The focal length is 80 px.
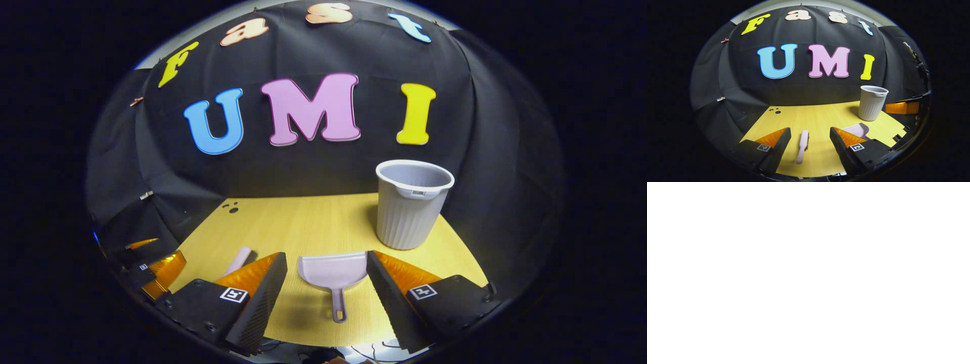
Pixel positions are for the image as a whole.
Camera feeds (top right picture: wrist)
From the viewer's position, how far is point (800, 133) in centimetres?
47.2

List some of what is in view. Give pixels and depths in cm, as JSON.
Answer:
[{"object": "small broom", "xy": [802, 145], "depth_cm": 33.1}]

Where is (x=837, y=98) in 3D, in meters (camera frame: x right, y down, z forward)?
(0.312, 0.073, 0.834)

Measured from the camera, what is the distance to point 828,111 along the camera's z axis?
0.726m

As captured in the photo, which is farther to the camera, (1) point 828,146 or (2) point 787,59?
(2) point 787,59

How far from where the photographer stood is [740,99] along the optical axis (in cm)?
70.7

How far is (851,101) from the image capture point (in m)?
0.852

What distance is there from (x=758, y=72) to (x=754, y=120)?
24.91 inches

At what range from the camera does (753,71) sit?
0.669 meters

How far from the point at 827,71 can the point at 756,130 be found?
0.822 m

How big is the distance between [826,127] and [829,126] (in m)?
0.026

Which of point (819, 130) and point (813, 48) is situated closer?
point (819, 130)

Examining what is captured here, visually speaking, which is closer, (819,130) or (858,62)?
(819,130)

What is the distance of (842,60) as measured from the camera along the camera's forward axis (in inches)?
25.42

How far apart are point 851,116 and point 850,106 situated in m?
0.213

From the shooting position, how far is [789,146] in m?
0.355

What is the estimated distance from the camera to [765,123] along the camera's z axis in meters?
0.575

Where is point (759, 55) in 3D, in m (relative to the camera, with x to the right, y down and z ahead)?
(-0.457, -0.399, 0.587)
